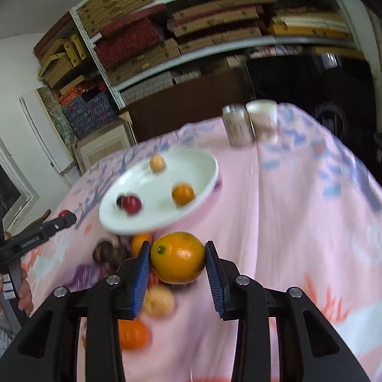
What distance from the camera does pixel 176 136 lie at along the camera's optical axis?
0.60 meters

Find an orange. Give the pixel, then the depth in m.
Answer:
(178,258), 0.105 m

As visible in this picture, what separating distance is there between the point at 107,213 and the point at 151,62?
3.504 feet

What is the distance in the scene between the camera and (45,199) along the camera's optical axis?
110.3cm

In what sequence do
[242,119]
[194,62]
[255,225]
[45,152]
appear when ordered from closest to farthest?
[255,225] → [242,119] → [194,62] → [45,152]

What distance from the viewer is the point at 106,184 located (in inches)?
20.03

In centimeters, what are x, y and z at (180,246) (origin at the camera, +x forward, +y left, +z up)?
(10.9, 0.6, -3.4)

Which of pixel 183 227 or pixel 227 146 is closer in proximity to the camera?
pixel 183 227

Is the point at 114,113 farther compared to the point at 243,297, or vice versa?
the point at 114,113

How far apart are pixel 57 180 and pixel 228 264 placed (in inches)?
64.09

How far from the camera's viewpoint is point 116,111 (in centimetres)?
126.2

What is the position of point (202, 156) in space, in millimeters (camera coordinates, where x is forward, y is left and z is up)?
(383, -24, 72)

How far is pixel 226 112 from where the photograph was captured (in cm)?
38.5

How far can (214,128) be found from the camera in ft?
1.80

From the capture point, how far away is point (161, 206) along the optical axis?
0.33 m

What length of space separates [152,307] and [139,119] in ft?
4.12

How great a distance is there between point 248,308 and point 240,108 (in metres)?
0.41

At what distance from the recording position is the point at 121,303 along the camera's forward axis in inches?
2.44
